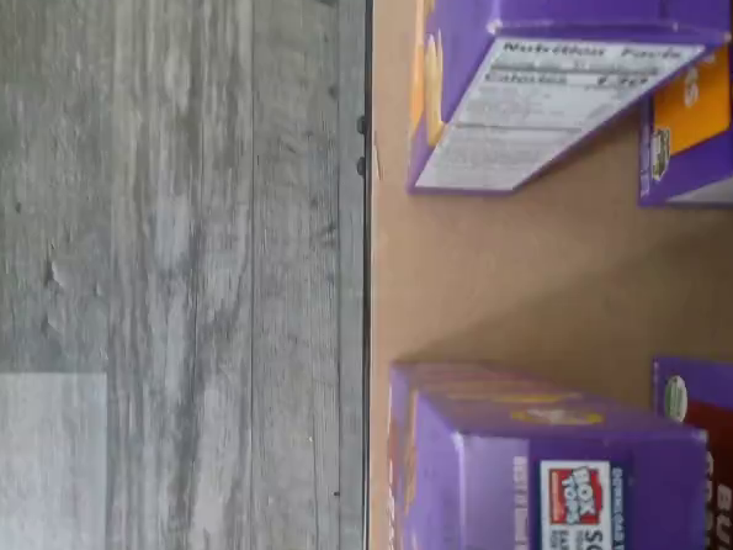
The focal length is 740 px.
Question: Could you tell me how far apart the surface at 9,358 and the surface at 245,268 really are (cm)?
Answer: They're about 13.2 centimeters apart.

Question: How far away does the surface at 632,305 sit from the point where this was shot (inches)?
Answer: Roughly 13.2 inches.

